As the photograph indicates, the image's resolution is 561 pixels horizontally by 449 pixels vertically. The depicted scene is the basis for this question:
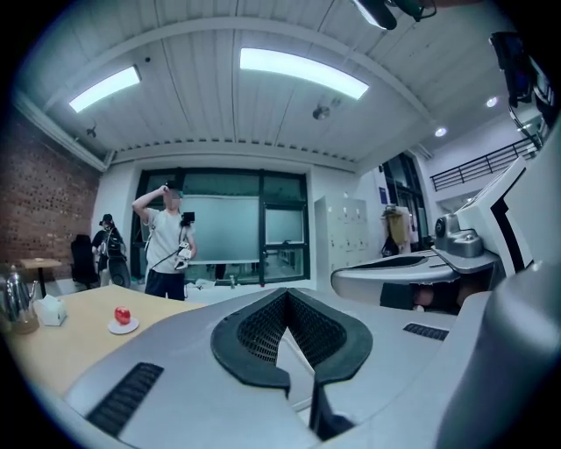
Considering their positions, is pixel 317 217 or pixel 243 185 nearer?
pixel 317 217

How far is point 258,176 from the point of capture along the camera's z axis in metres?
2.592

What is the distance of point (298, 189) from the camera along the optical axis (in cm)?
278.0

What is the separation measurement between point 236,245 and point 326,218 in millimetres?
1606

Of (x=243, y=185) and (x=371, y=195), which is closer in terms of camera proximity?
(x=243, y=185)

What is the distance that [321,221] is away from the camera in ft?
6.919

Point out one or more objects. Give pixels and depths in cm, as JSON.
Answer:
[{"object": "person", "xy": [167, 245], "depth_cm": 91.5}]

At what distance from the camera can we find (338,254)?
1911mm

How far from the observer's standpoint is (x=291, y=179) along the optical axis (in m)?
2.773

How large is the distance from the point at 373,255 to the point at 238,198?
313.7cm

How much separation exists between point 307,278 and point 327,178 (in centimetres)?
207.5

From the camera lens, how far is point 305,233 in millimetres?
2609

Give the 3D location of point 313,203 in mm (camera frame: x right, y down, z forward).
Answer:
(533, -355, 2425)

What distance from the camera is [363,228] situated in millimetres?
2096

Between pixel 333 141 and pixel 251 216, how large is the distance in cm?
205.5

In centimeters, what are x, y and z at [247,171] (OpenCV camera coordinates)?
(-74.6, -103.6, 251.4)

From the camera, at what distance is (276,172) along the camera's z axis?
2661 mm

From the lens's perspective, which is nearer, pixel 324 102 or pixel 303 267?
pixel 324 102
